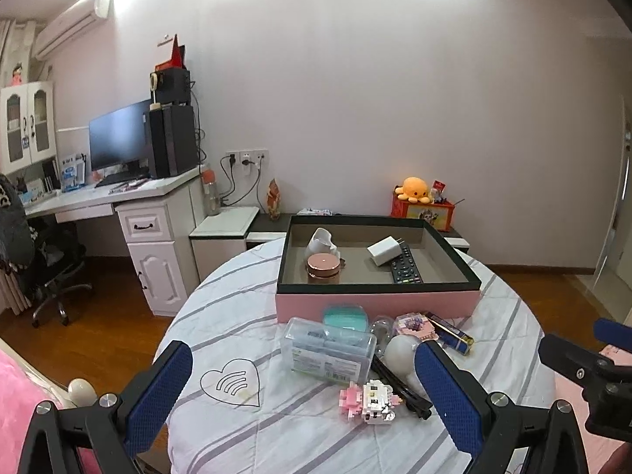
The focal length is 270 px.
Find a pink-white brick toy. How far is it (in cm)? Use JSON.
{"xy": [371, 400], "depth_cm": 21.4}
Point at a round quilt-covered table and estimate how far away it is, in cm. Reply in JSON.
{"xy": [307, 448], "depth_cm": 19.4}
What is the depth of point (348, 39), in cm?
107.1
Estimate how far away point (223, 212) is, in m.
1.534
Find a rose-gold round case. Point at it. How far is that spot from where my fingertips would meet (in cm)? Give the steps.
Where the fingertips would meet: pixel (301, 335), depth: about 13.1 cm
Rose-gold round case: pixel (322, 266), depth: about 35.6 cm
Forward = object depth - fingertip depth = 35.6 - 13.1 = 22.5 cm
Right of the fingertips: about 2.9 cm
Down from the fingertips: about -3.3 cm
Distance = sqrt(forward^2 + right^2 + down^2) = sqrt(22.5^2 + 2.9^2 + (-3.3)^2) = 22.9 cm
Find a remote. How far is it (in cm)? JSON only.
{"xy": [404, 265], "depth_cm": 42.4}
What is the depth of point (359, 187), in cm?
151.0
